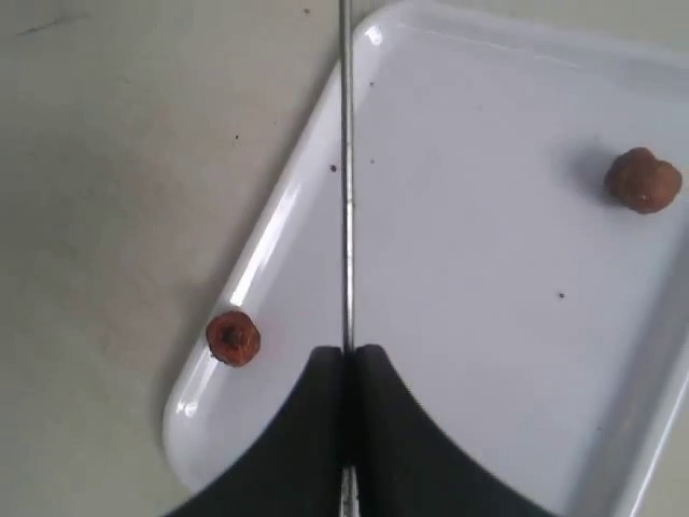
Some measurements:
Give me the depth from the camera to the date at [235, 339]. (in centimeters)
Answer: 25.1 cm.
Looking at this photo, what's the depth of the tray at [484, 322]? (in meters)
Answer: 0.228 m.
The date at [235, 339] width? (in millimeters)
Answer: 24 mm.
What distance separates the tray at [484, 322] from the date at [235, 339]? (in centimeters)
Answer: 11.5 cm.
